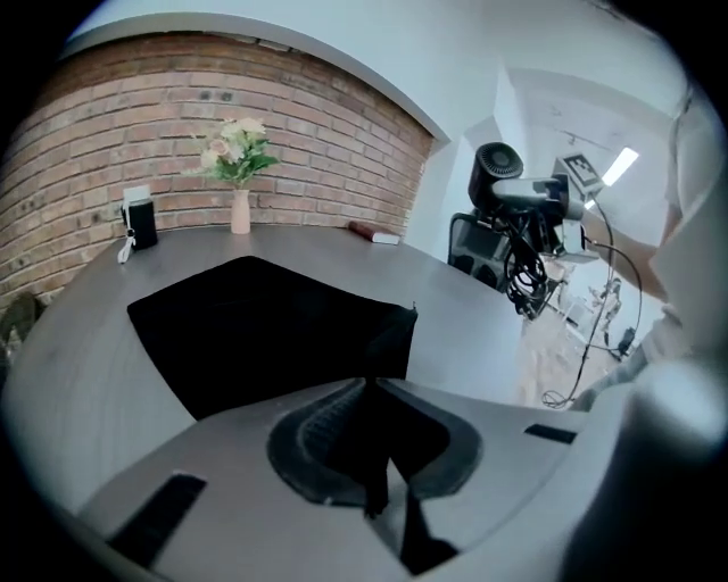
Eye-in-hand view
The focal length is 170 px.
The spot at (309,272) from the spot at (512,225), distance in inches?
14.2
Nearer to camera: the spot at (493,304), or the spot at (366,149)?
spot at (493,304)
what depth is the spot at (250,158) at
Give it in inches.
13.1
